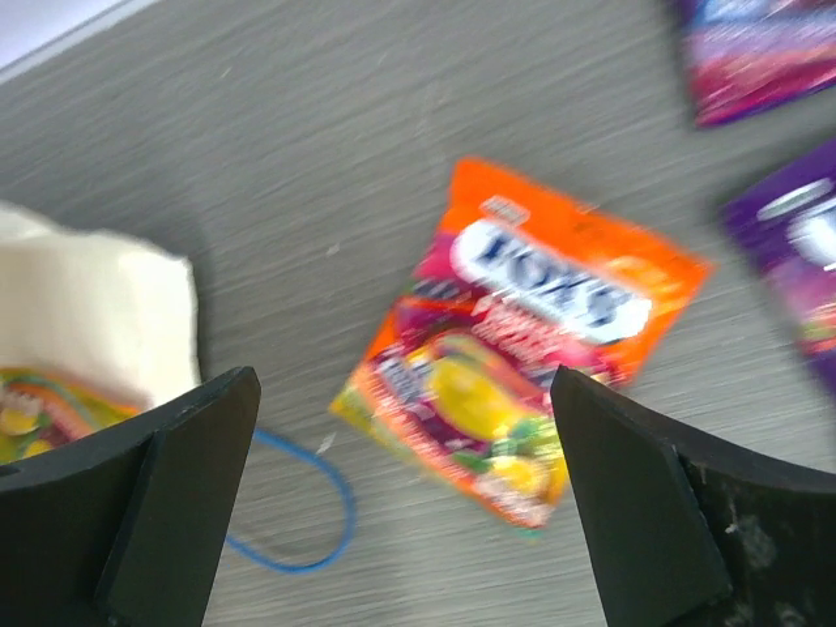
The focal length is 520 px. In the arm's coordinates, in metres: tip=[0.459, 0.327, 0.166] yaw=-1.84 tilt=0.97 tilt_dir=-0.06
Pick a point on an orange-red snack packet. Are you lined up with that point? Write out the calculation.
Orange-red snack packet: pixel (523, 354)
Spot straight below the gripper: (477, 368)
Offset right in the image ≈ 0.023 m
Offset up in the image ≈ 0.007 m
Image right, in the arm's axes = (cos(yaw), sin(yaw)) = (cos(-1.84), sin(-1.84)) = (-0.266, -0.964)
Image up, in the arm's axes = (-sin(yaw), cos(yaw)) = (0.964, -0.266)
Move = offset right · image right + offset up · image up = 0.023 · (-0.266, -0.964) + 0.007 · (0.964, -0.266) = (0.001, -0.024) m
Goal = tip + move = (0.459, 0.327) + (0.001, -0.024) = (0.460, 0.303) m
Distance to move = √(0.001² + (-0.024)²) = 0.024 m
Lined up (within 0.02 m)? 0.024 ≥ 0.02, so no
